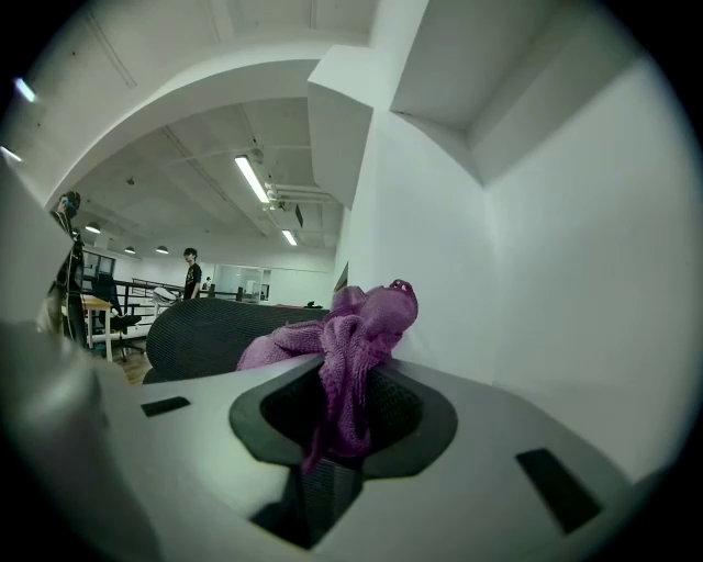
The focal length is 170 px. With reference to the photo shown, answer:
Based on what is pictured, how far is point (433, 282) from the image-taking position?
7.73 inches

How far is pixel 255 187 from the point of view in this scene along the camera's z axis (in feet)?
8.01

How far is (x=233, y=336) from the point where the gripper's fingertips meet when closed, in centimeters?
19.2

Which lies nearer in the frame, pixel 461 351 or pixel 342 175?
pixel 461 351

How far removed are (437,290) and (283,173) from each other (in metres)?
3.31

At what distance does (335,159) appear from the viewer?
46.3cm

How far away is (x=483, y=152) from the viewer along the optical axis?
208 mm

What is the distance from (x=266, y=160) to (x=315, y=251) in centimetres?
285.1

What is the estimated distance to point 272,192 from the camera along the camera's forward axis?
256.5cm

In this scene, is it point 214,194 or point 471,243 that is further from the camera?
point 214,194

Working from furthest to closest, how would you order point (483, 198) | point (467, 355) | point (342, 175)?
point (342, 175) > point (483, 198) > point (467, 355)

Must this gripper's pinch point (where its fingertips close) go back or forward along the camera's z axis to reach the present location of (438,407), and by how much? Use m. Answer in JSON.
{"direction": "back", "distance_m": 0.058}

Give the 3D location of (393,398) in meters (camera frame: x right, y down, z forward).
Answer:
(0.022, 0.062, 0.069)

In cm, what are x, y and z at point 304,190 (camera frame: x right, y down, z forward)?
(-73.3, -139.5, 255.7)

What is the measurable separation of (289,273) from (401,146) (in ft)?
15.48

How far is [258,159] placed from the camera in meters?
2.04

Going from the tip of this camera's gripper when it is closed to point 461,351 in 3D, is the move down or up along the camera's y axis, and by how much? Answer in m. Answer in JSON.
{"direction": "down", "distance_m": 0.050}

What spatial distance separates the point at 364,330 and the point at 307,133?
2619 mm

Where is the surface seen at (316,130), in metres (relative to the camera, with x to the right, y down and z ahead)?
(-0.094, -0.426, 0.396)

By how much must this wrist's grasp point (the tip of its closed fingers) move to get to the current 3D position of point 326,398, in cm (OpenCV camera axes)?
(-0.6, 2.0, -2.4)

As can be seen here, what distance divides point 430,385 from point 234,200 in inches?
184.92

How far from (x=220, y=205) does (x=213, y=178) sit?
1048 mm

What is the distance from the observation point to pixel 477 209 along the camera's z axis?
21.7cm

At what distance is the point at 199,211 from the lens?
130.97 inches

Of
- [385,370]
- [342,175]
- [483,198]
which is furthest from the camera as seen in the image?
[342,175]

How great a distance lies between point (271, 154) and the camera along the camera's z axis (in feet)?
7.08

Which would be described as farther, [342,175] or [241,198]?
[241,198]
